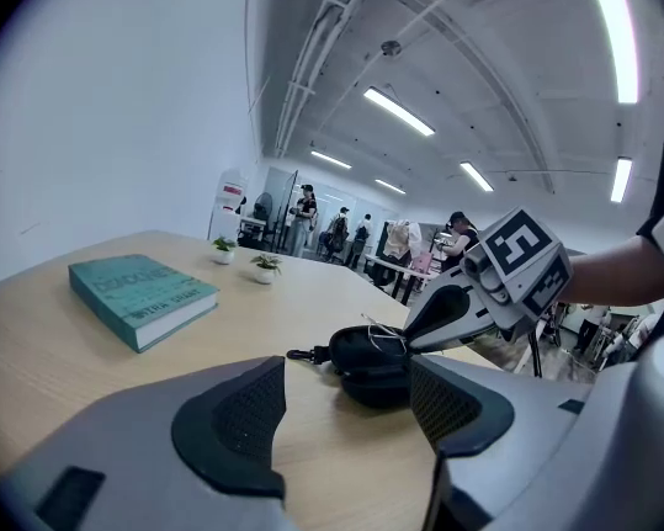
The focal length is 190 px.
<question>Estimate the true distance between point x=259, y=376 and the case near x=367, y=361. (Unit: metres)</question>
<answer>0.23 m</answer>
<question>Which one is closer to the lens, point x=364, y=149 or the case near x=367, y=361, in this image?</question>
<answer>The case near x=367, y=361</answer>
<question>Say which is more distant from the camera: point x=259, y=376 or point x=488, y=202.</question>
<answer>Point x=488, y=202</answer>
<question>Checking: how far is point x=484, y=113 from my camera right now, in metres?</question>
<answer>2.02 m</answer>
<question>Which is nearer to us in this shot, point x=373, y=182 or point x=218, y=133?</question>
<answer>Point x=218, y=133</answer>
